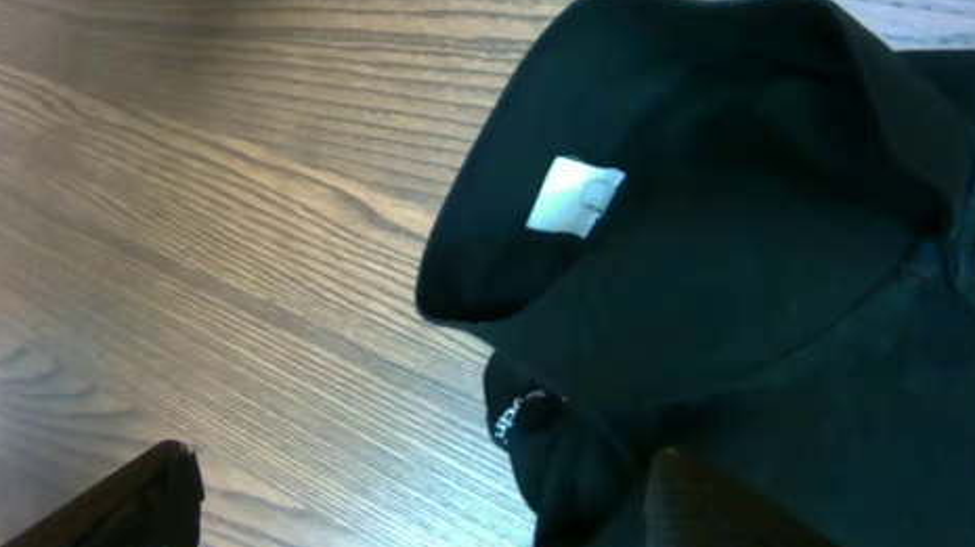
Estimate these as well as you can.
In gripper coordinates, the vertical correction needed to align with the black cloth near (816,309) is 5 cm down.
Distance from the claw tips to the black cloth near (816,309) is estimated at 19 cm.
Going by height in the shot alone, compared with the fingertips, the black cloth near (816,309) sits higher.
